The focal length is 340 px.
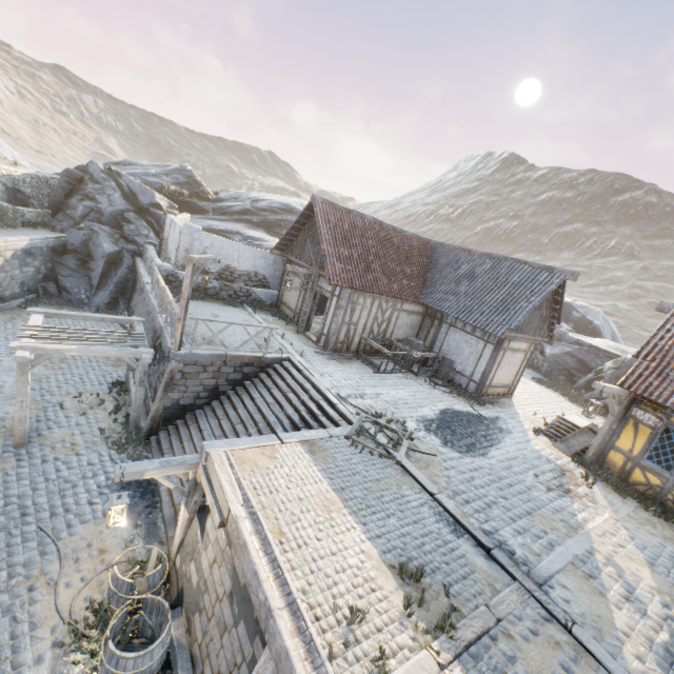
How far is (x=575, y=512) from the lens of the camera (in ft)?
28.1

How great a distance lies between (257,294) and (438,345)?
965 cm

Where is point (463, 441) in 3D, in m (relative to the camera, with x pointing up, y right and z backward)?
(-3.24, 3.92, -10.42)

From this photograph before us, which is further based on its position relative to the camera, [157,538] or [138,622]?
[157,538]

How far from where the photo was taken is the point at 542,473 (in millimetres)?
10000

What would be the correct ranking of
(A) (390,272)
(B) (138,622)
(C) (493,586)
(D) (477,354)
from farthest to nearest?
(A) (390,272) → (D) (477,354) → (B) (138,622) → (C) (493,586)

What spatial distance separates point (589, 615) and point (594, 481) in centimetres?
548

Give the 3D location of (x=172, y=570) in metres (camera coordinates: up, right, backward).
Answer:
(-5.07, -3.58, -7.33)

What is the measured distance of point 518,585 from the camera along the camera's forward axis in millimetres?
5891

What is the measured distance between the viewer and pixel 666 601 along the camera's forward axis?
656cm

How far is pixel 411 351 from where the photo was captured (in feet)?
48.0

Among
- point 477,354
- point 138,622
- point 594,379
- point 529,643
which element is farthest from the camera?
point 594,379

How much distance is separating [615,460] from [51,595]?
15.2 meters

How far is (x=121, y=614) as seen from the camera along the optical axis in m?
5.68

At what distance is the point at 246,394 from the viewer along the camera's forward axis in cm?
1177

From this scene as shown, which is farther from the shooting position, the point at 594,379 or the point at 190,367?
the point at 594,379

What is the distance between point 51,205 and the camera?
2198cm

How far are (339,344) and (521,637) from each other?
10.8 meters

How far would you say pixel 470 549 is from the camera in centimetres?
639

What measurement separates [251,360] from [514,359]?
37.0ft

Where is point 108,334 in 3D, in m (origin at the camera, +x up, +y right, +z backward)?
(0.08, -7.21, -10.66)

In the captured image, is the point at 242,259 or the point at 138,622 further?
the point at 242,259

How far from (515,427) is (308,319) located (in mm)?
9643
